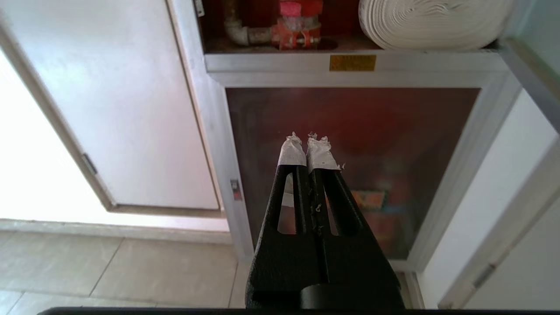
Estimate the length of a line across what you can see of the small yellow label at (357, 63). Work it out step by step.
Actual size: about 9.3 cm
Edges: (330, 63), (375, 63)
Size in the image = 375 - 330 = 45 px
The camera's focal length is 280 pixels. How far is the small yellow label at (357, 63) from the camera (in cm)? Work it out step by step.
Distance from the camera = focal length * actual size / size in the image = 280 * 9.3 / 45 = 57.9 cm
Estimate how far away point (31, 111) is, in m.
0.975
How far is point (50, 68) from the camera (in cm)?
89.9
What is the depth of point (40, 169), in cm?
116.5
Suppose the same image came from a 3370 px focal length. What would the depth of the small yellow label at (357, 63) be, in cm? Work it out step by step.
Distance from the camera = focal length * actual size / size in the image = 3370 * 9.3 / 45 = 696.5 cm
